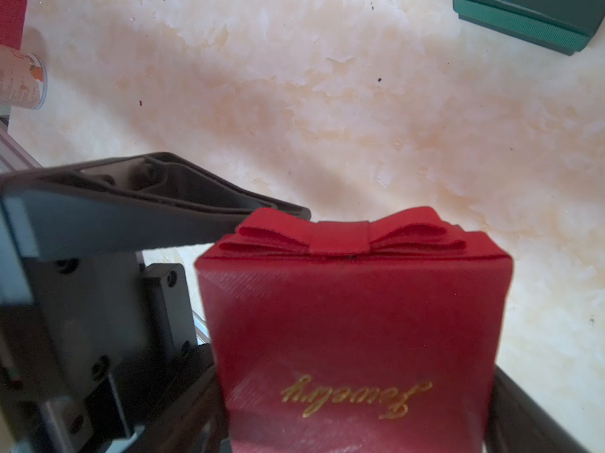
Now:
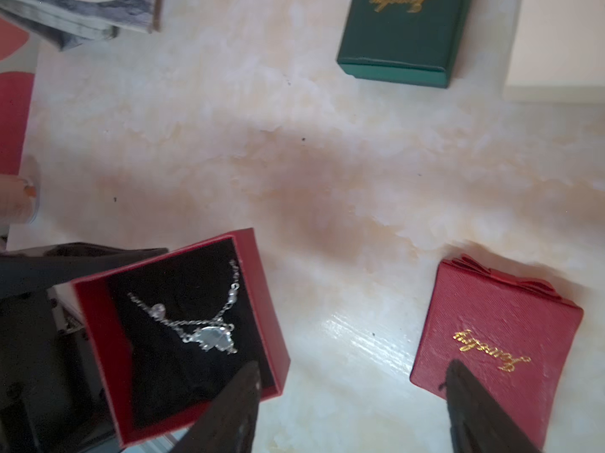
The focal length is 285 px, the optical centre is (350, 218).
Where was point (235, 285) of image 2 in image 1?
moved
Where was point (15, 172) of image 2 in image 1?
[16, 45]
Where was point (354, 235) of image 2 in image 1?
[420, 198]
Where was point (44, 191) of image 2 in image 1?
[52, 76]
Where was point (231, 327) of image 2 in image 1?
moved
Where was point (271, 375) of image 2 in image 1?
moved
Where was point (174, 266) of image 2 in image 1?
moved
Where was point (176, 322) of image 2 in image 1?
moved
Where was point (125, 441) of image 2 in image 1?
moved
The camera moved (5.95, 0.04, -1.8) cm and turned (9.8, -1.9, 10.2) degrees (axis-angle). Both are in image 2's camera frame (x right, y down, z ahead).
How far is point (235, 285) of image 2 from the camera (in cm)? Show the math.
In image 1: it moved, so can't triangulate
Depth ≈ 13.4 cm
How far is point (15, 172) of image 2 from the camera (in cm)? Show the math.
In image 1: (16, 45)
Lens distortion: small, but non-square pixels can throw off triangulation
Depth ≈ 49.6 cm
